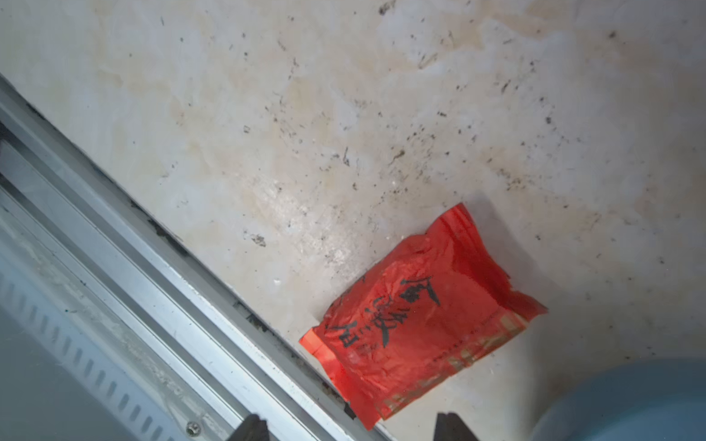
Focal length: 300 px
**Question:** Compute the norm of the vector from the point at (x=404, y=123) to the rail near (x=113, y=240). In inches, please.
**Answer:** 7.3 inches

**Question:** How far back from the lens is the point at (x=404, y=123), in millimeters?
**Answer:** 137 millimeters

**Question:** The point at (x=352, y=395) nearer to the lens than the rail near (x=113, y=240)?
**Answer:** yes

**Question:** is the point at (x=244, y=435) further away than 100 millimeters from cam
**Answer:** no

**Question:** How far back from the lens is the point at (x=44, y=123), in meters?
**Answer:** 0.191 meters

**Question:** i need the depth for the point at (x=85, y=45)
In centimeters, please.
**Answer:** 17.4 centimeters

